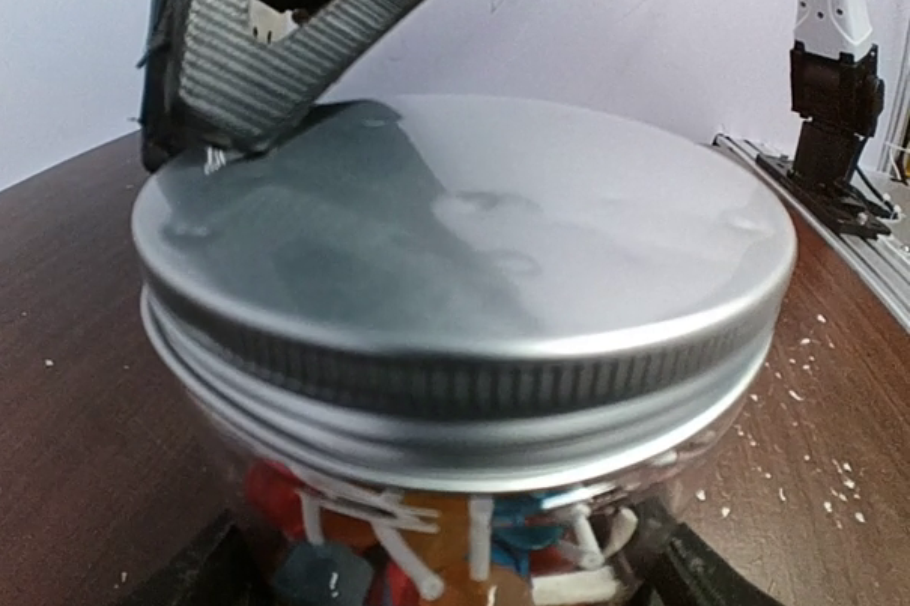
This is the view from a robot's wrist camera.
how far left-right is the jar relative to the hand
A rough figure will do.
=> 3 millimetres to the left
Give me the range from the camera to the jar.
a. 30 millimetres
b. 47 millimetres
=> b
